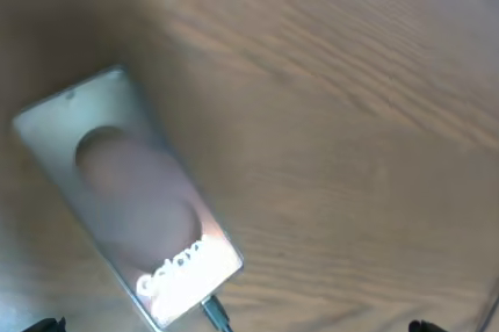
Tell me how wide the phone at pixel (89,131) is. 7.4 centimetres
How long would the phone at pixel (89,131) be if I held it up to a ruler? 16.1 centimetres
